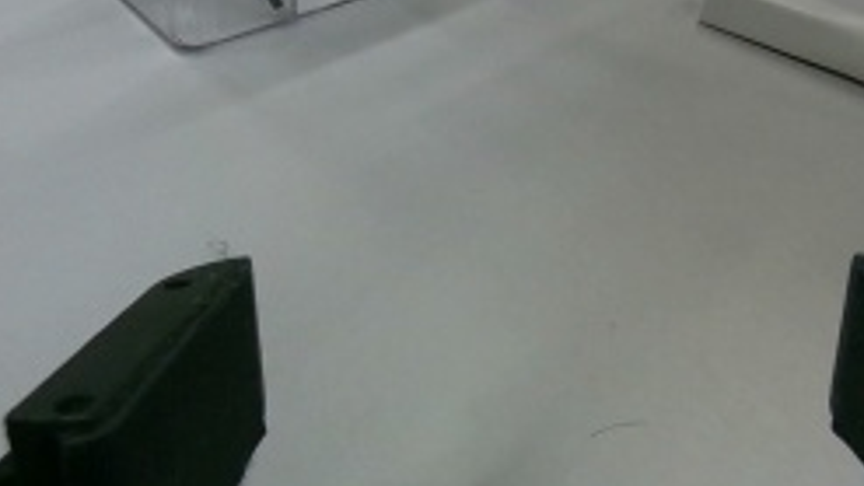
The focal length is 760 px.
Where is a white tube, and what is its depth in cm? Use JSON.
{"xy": [820, 33], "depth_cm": 29.6}
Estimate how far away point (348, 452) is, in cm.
16.3
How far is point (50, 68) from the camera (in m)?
0.235
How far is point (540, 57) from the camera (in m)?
0.283
